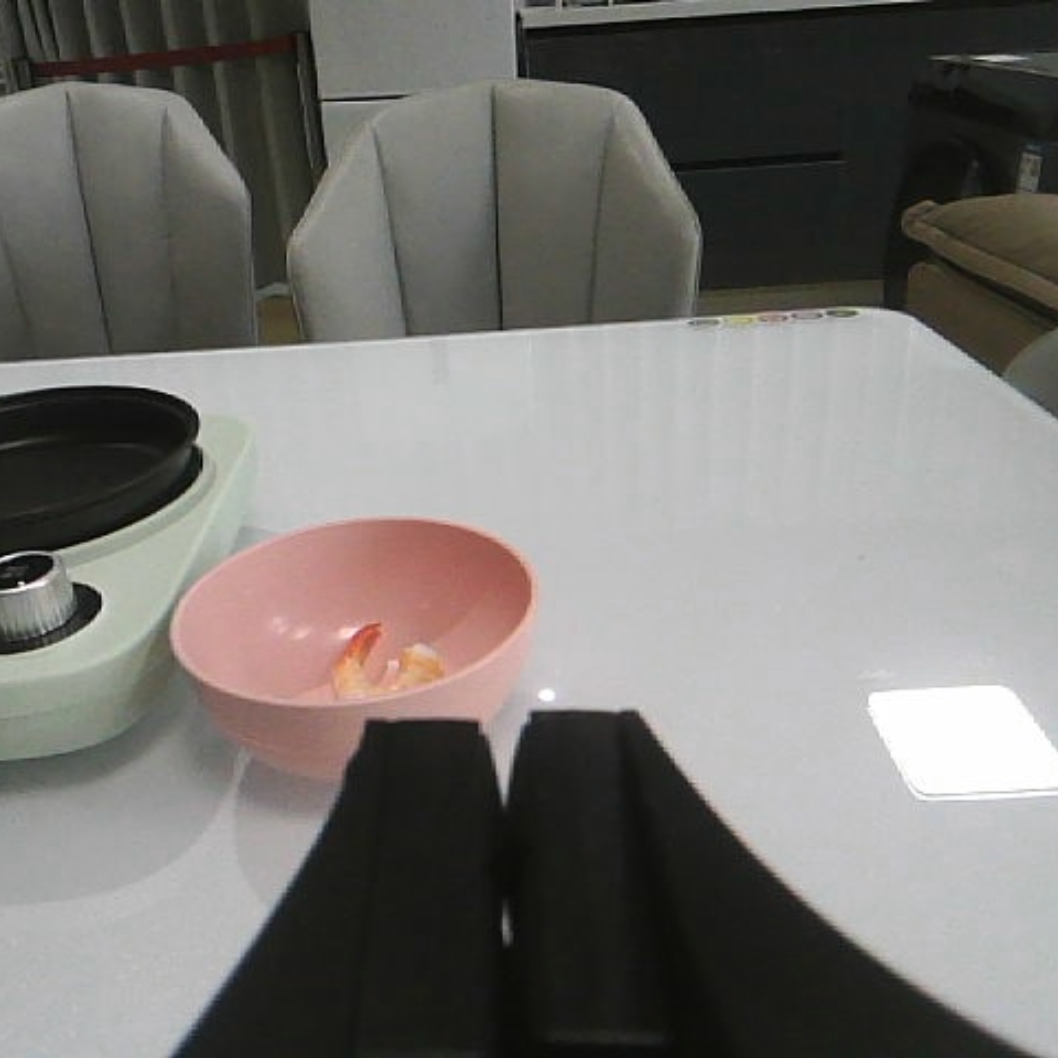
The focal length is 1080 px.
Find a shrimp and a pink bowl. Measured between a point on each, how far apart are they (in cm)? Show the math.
Shrimp: at (419, 662), depth ≈ 42.8 cm
Pink bowl: at (261, 629), depth ≈ 43.1 cm
Difference in the image plane ≈ 6.4 cm
Depth difference = 43.1 - 42.8 = 0.3 cm
Straight-line distance = √(difference in the image plane² + depth difference²) = √(6.4² + 0.3²) = 6.4 cm
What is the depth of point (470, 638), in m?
0.434
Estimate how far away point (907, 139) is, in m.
2.119
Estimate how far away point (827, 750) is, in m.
0.395
